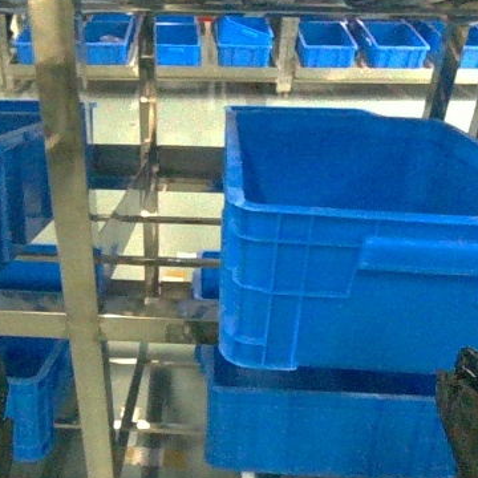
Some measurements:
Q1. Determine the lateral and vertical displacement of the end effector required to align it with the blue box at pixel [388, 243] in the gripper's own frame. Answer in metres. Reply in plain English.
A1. To line the gripper up with the blue box at pixel [388, 243] in its own frame, it should move 0.154 metres right and 0.144 metres down.

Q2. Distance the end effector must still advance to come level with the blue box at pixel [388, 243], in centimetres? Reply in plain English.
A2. For the fingertips to be even with the blue box at pixel [388, 243], the arm must advance 28.4 centimetres.

